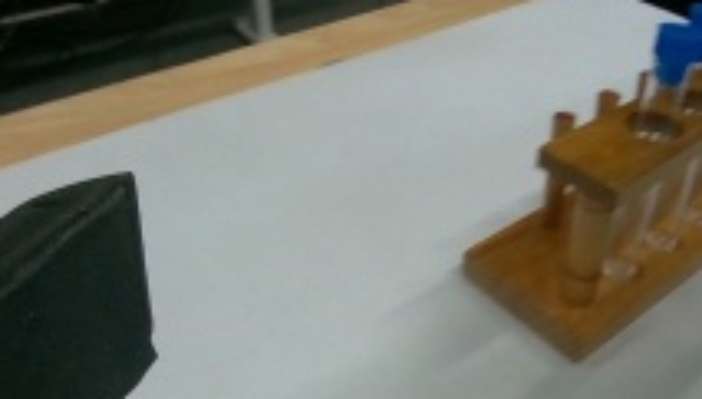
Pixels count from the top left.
1. Camera-to-wooden stand @ (654, 225) range (cm)? Round it. Write numbers in words.
thirty centimetres
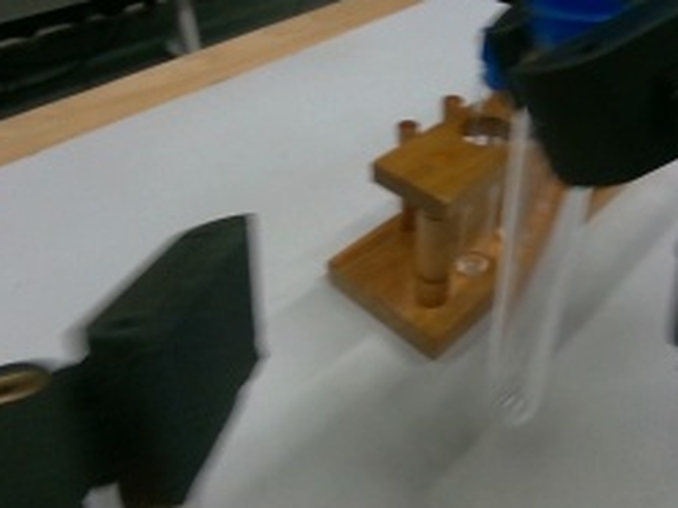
2. Camera-to-point (261, 80) range (cm)? Round it. Write numbers in words.
forty-four centimetres
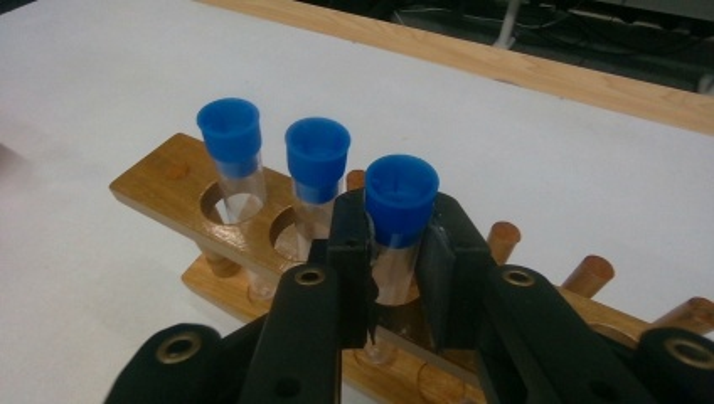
3. Camera-to-point (41, 361) range (cm)? Round it. Write numbers in words.
eighteen centimetres
